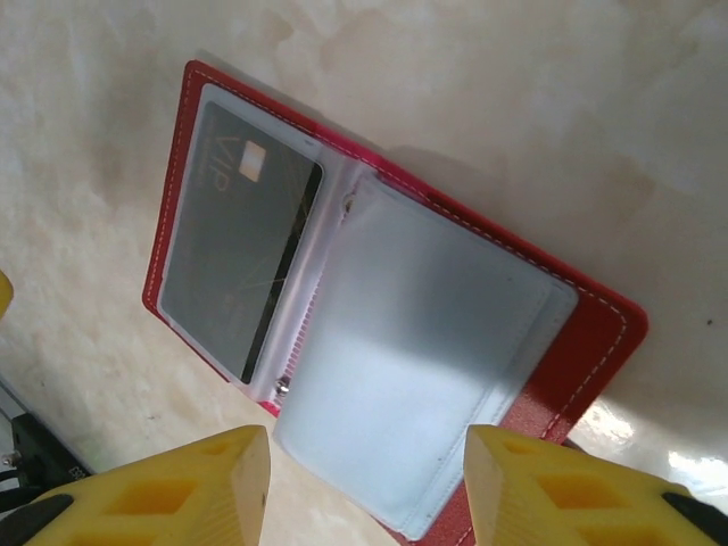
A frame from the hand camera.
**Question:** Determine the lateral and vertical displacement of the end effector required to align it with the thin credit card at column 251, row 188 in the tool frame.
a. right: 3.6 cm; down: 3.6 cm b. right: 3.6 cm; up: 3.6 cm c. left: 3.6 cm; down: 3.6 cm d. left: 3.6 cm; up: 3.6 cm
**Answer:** d

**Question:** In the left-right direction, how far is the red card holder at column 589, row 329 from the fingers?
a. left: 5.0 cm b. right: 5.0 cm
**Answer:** b

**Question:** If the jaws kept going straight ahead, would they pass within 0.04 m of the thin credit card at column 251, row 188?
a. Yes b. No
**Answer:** b

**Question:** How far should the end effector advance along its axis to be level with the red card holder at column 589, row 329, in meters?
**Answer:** 0.016 m.

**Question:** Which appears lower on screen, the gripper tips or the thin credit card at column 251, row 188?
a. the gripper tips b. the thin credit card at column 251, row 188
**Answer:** a

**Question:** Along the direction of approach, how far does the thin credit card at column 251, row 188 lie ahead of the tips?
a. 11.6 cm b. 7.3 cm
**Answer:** b

